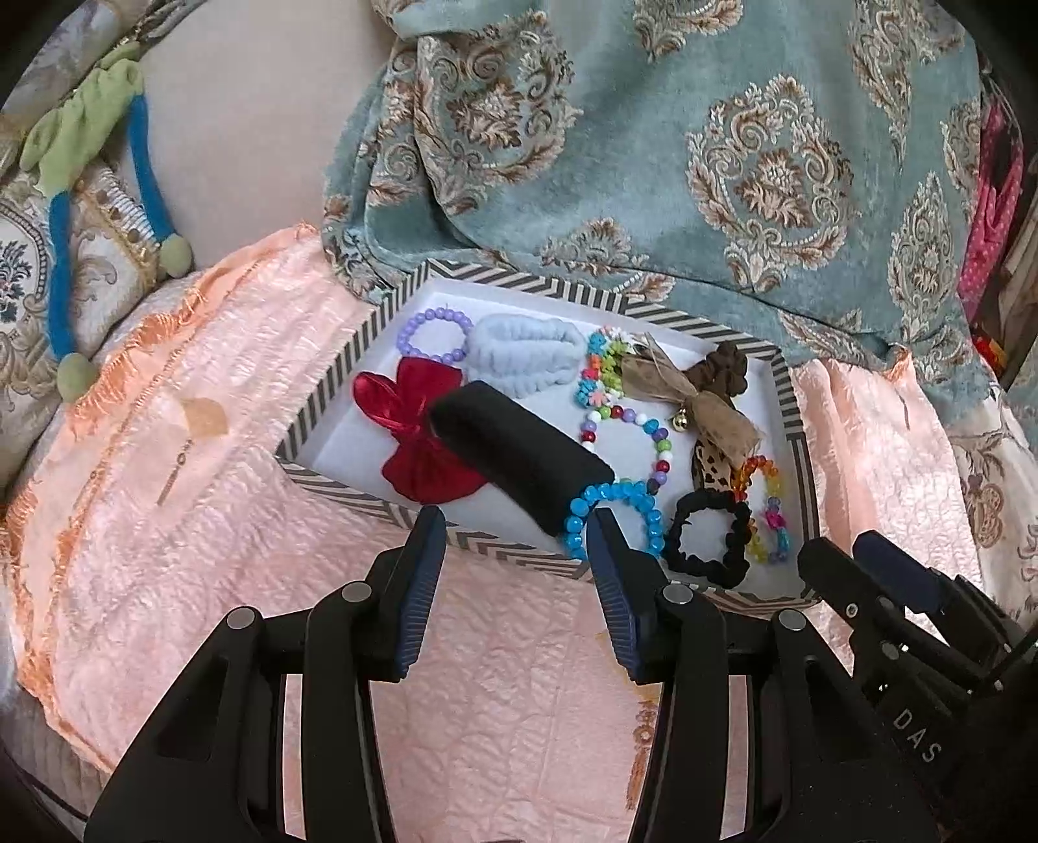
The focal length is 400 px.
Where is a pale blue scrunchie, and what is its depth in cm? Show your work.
Location: (525, 347)
Edges: (465, 349), (583, 364)
Size in the image = √((583 - 465)² + (364 - 349)²) = 119 px
True size ≈ 8.2 cm
Distance from the camera = focal length × true size / size in the image = 400 × 8.2 / 119 = 27.6 cm
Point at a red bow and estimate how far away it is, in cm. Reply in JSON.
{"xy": [414, 422], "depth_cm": 23.7}
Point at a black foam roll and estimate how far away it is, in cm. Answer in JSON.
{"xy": [519, 452], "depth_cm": 21.8}
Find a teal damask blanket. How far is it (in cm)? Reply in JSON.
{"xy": [713, 150], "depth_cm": 29.0}
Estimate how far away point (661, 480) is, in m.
0.242
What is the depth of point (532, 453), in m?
0.217
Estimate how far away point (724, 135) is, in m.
0.281
